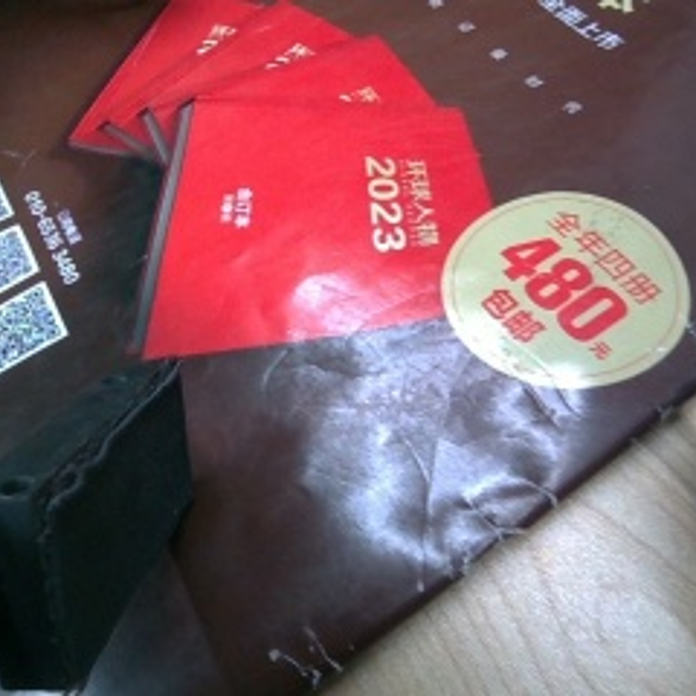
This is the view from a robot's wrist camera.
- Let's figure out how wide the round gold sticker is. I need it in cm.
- approximately 4.3 centimetres
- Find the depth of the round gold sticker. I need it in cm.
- approximately 11.5 centimetres
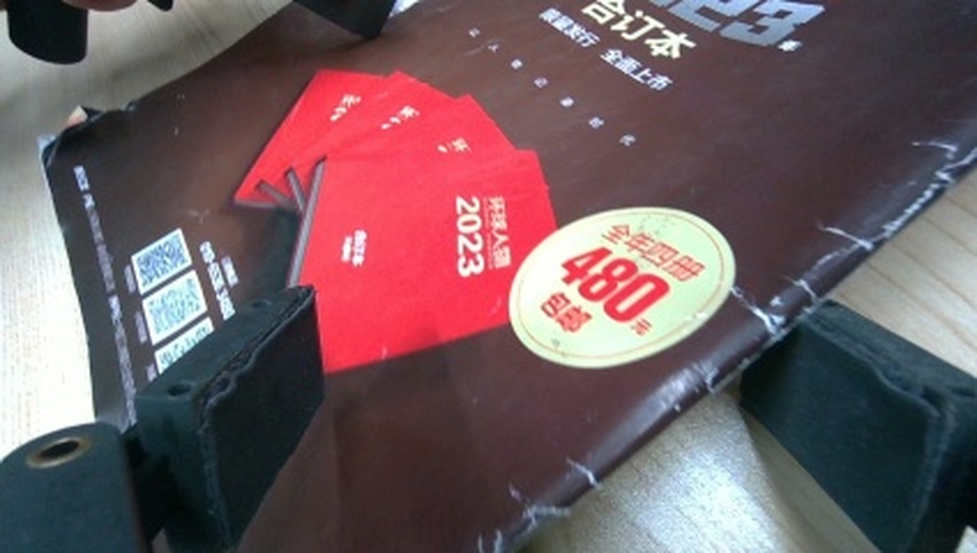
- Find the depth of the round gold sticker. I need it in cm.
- approximately 9.2 centimetres
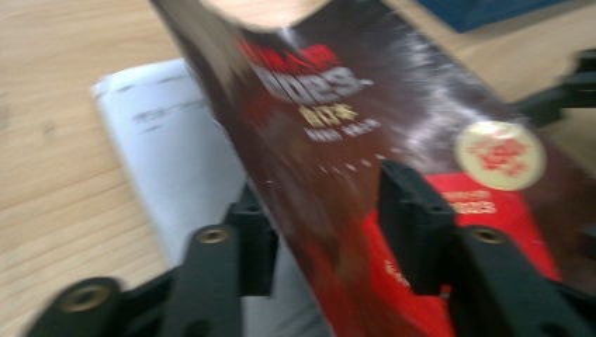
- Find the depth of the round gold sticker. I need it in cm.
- approximately 18.5 centimetres
